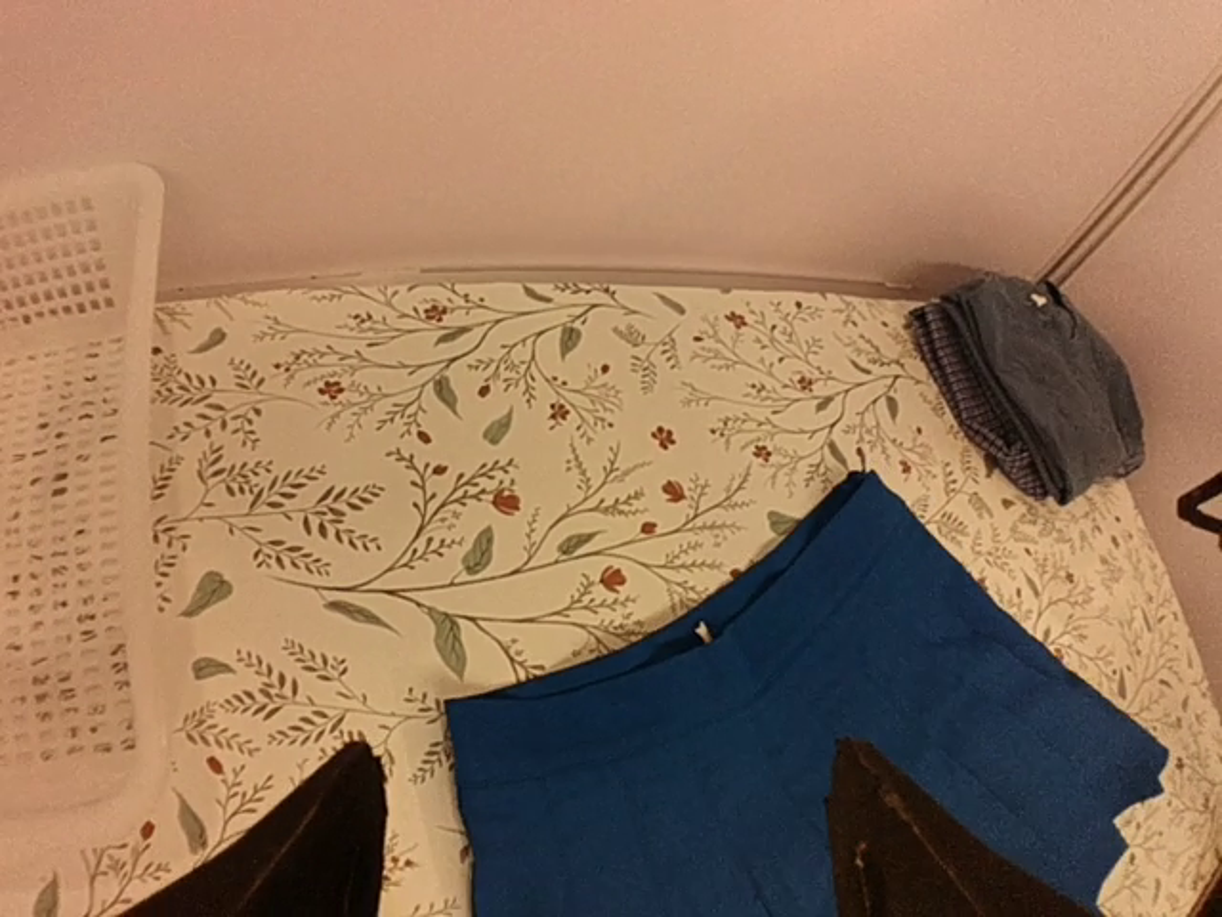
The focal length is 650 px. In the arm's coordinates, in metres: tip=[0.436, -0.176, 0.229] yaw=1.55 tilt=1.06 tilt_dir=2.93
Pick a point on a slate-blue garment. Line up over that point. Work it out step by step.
Slate-blue garment: at (652, 778)
Going straight down, the gripper lands at: (459, 805)
Error right in the picture ≈ 0.095 m
Error up in the picture ≈ 0.018 m
Picture right, in the arm's axes = (cos(yaw), sin(yaw)) = (cos(1.55), sin(1.55)) = (0.021, 1.000)
Picture up, in the arm's axes = (-sin(yaw), cos(yaw)) = (-1.000, 0.021)
Move = error right × picture right + error up × picture up = 0.095 × (0.021, 1.000) + 0.018 × (-1.000, 0.021) = (-0.016, 0.095) m
Target = tip + move = (0.436, -0.176) + (-0.016, 0.095) = (0.420, -0.081) m
Distance to move = √((-0.016)² + 0.095²) = 0.096 m
Lined up to begin with (within 0.02 m)? 0.096 ≥ 0.02, so no
